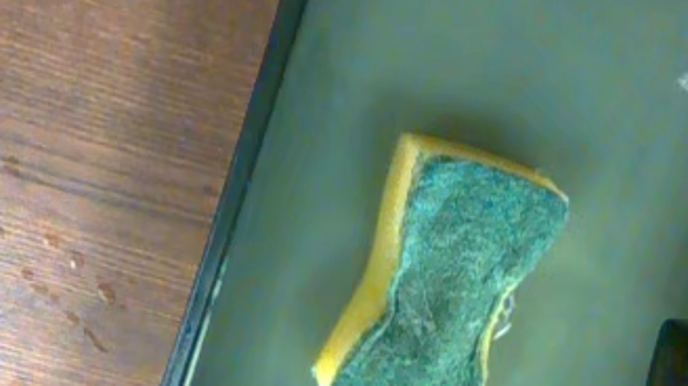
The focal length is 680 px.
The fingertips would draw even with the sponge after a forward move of 10.2 cm.
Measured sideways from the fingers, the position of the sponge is 4.4 cm right.
